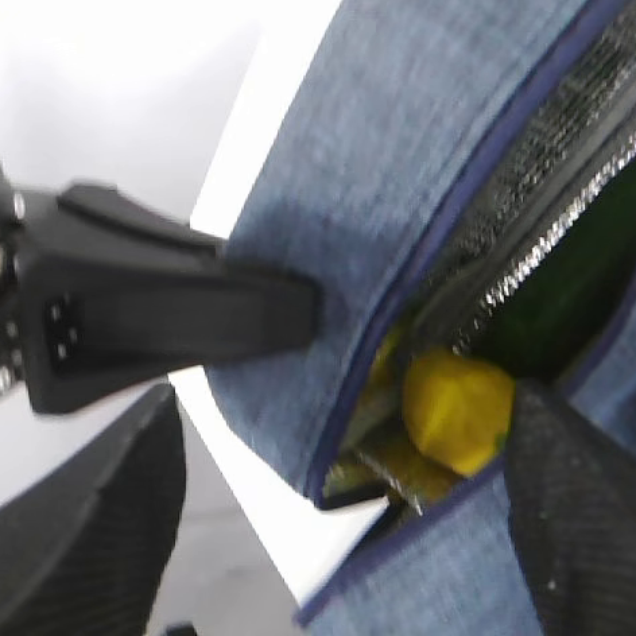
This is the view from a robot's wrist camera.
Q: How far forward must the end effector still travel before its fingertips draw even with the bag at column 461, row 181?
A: About 2.0 centimeters.
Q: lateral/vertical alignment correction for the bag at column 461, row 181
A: Approximately 2.3 centimeters right and 4.0 centimeters up.
